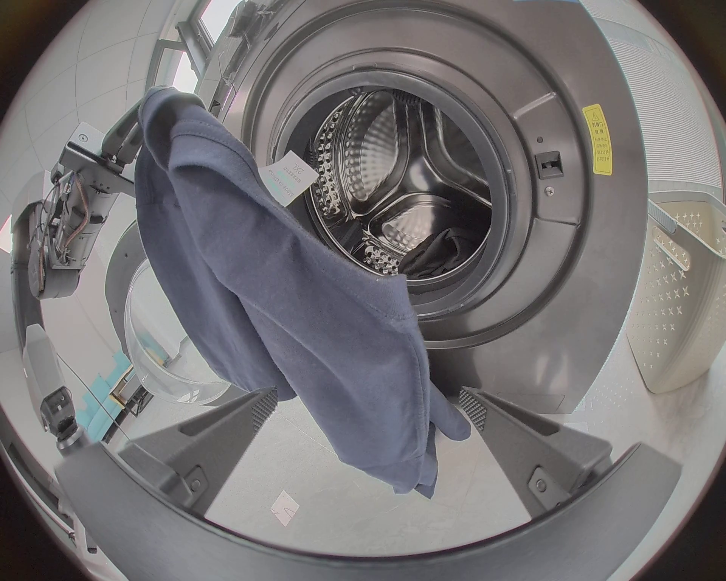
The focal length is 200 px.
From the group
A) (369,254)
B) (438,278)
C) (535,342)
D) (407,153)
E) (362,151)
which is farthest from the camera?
(369,254)

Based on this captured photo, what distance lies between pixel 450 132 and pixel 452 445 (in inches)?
25.90

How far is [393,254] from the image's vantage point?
55.7cm

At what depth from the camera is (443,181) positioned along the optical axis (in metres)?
0.39

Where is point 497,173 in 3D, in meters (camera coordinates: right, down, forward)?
(0.110, -0.096, 0.128)

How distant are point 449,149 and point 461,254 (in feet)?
0.83

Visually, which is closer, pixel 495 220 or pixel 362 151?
pixel 495 220

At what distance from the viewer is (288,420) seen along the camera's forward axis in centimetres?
57.8

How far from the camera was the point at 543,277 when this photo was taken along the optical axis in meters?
0.15

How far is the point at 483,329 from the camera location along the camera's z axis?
23.6 centimetres

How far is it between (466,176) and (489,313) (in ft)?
1.02

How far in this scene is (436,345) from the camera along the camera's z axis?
299 mm

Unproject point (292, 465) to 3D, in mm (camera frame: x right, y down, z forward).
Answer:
(-205, 506, 427)

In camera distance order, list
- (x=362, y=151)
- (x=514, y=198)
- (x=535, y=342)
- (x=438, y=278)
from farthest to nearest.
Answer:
1. (x=362, y=151)
2. (x=438, y=278)
3. (x=535, y=342)
4. (x=514, y=198)

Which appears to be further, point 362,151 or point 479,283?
point 362,151

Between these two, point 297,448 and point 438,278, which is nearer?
point 438,278

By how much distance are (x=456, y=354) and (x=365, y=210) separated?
45.1 cm

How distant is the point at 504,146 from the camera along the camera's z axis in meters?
0.11

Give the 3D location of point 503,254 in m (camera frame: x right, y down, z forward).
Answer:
(0.137, -0.034, 0.166)

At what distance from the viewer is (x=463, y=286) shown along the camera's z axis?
0.707 ft

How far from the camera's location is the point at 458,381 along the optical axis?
32.8 centimetres

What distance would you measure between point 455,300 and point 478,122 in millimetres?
190
